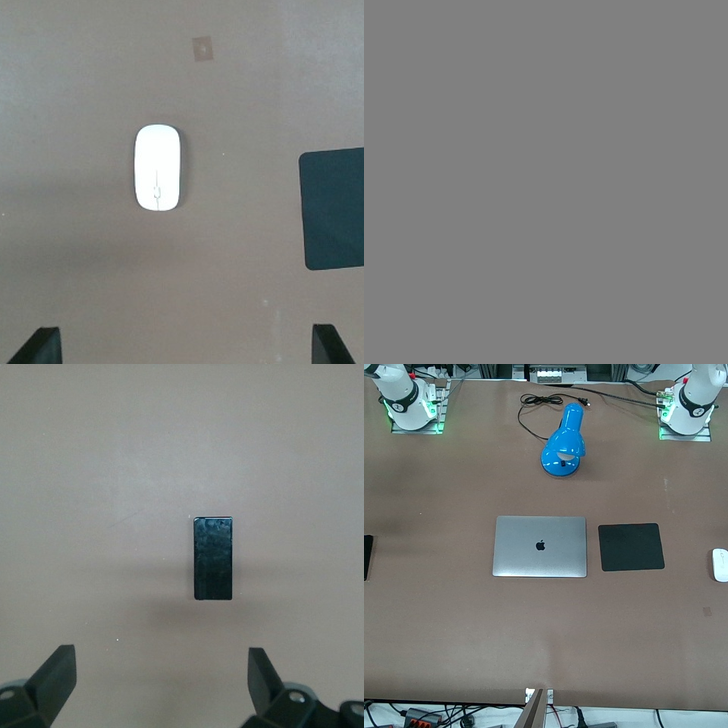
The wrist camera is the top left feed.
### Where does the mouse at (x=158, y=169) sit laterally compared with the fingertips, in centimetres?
left: 6.4

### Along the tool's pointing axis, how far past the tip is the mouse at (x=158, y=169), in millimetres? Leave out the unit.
385

